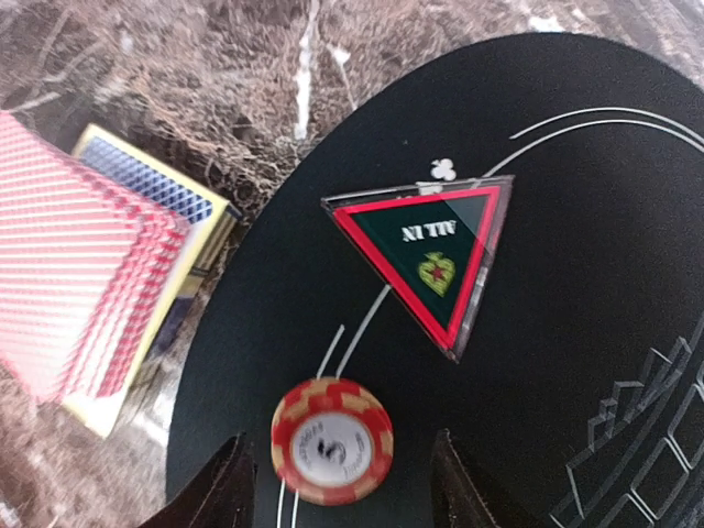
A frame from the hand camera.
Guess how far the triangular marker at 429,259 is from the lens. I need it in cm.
12.6 centimetres
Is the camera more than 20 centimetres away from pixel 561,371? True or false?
False
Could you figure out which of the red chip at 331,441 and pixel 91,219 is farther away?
The red chip at 331,441
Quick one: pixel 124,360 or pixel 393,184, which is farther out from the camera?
Pixel 393,184
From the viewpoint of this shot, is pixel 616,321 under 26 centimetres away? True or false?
True
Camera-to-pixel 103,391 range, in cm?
9.4 centimetres
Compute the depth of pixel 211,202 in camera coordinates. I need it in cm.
11.0 centimetres
